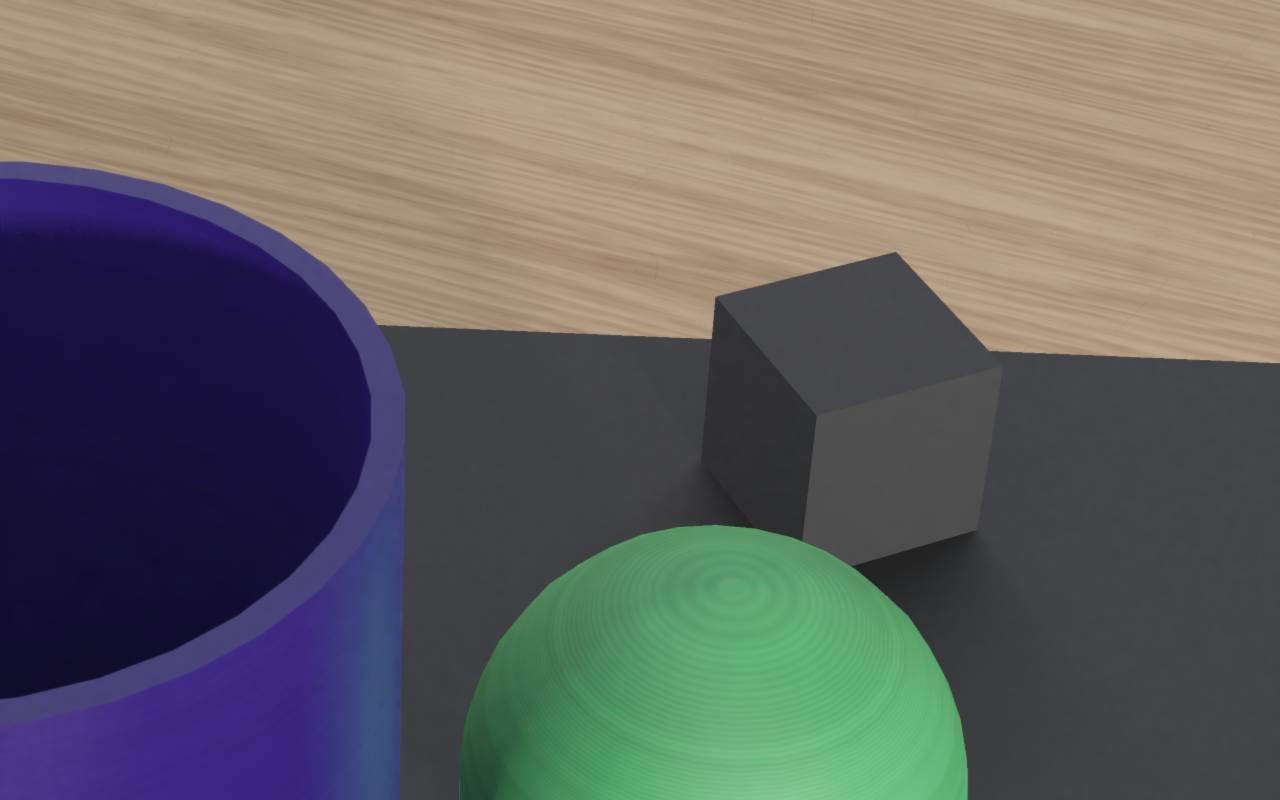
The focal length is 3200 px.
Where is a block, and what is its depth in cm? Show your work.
Location: (850, 410)
Opposite edges: (707, 394), (994, 419)
Size in the image = sqrt((994 - 707)^2 + (419 - 394)^2) = 288 px
Real size: about 4.0 cm
Distance from the camera = focal length * real size / size in the image = 3200 * 4.0 / 288 = 44.4 cm
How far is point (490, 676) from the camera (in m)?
0.35
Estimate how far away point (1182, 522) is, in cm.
44.5
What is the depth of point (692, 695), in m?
0.33
